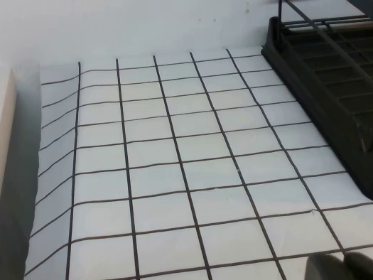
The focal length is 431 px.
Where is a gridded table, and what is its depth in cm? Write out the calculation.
Pixel: (171, 185)
Endpoints: (37, 194), (360, 193)
Size in pixels = sqrt((360 - 37)^2 + (194 - 193)^2) = 323 px
Actual size: about 29.9 cm
Distance = focal length * actual size / size in pixels = 431 * 29.9 / 323 = 39.9 cm
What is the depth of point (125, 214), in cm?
37.9
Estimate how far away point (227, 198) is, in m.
0.39
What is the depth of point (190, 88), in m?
0.55
